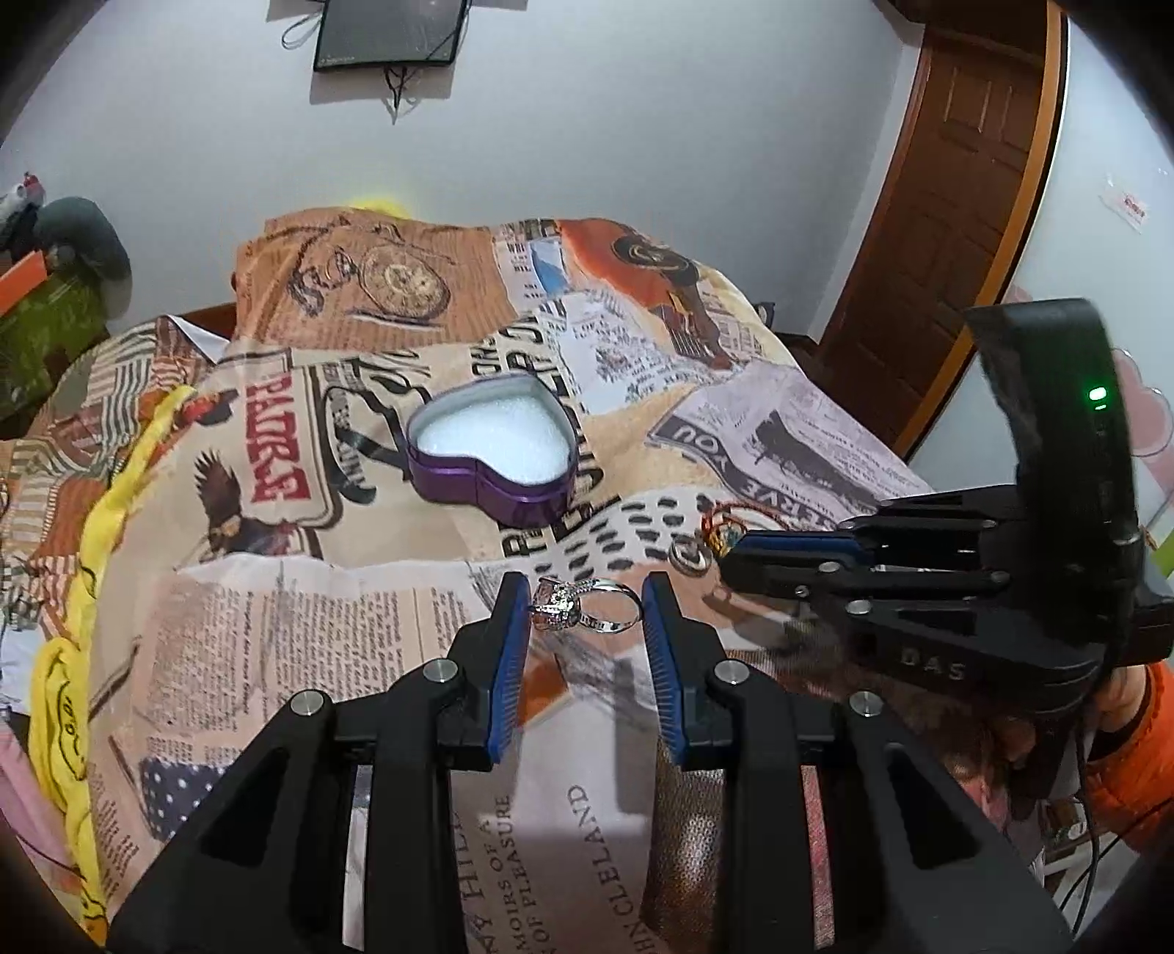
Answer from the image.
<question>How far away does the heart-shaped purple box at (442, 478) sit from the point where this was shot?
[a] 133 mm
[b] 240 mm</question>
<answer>[b] 240 mm</answer>
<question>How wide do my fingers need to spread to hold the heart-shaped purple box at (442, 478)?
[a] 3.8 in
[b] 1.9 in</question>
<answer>[a] 3.8 in</answer>
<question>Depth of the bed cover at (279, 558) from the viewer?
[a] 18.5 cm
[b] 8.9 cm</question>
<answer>[a] 18.5 cm</answer>
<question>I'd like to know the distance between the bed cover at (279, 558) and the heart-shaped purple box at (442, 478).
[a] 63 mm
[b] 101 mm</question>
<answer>[b] 101 mm</answer>
